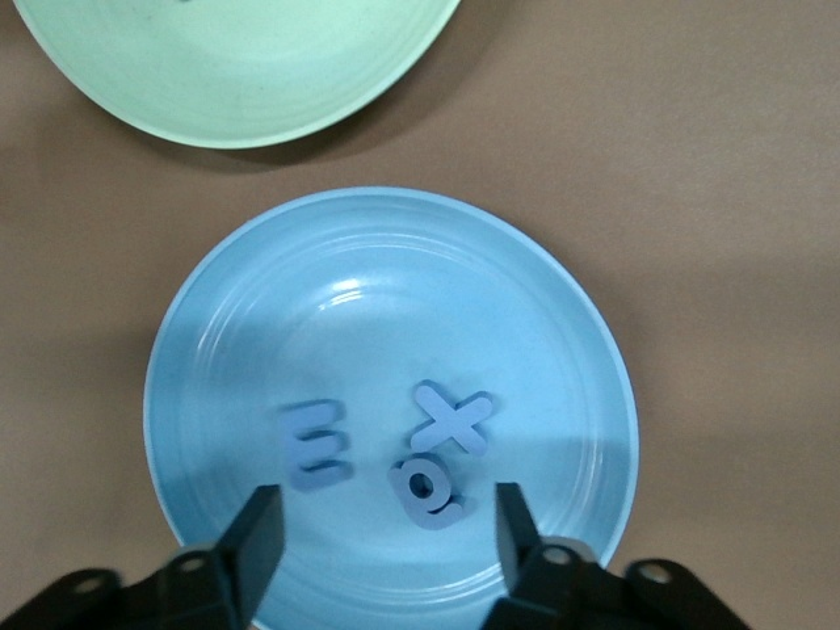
To reach the green plate at pixel x=202, y=72, the hand has to go left.
Looking down the gripper's axis, the fingertips are behind the green plate at pixel x=202, y=72 by 0.056 m.
In the gripper's frame, the green plate at pixel x=202, y=72 sits relative to its pointing line, up or down, at 0.152 m up.
